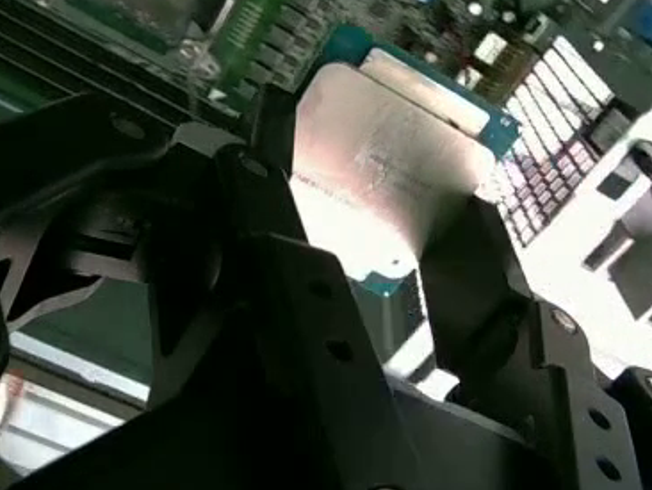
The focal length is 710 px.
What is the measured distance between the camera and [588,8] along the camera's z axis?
0.763 ft

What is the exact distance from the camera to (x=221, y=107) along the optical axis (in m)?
0.348

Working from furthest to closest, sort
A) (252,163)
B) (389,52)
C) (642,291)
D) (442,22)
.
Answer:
1. (642,291)
2. (442,22)
3. (389,52)
4. (252,163)

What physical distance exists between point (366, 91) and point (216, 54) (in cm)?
20.8

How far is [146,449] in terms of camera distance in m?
0.068

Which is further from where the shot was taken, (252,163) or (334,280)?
(252,163)

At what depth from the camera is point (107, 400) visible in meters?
0.248

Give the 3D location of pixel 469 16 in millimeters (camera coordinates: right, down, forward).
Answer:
(65, -104, 318)

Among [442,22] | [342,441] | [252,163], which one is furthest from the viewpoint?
[442,22]

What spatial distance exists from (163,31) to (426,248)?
0.214 m

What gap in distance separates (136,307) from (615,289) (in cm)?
29.0

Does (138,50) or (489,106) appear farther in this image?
(138,50)

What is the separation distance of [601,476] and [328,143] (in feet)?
0.283

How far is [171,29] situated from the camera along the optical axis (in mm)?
324

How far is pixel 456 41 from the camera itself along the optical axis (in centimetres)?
32.2

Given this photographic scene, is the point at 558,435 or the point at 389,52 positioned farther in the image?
the point at 389,52

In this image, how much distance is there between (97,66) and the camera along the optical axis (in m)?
0.335

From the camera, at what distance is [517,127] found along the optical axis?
0.489 ft

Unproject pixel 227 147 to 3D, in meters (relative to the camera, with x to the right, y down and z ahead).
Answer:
(-0.016, -0.016, 0.117)

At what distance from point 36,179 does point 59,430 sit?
473mm

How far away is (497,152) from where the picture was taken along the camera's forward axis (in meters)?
0.151

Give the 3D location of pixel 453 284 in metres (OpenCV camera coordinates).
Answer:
(0.027, 0.008, 0.150)

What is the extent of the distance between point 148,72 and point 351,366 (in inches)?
11.34
